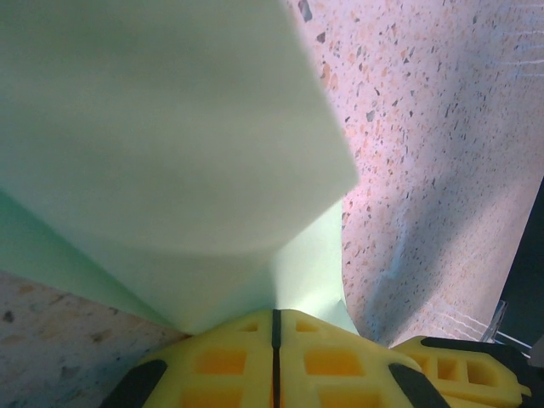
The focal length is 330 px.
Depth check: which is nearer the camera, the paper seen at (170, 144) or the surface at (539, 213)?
paper seen at (170, 144)
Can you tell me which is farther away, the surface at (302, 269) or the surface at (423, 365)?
surface at (423, 365)
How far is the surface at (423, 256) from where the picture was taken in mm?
177
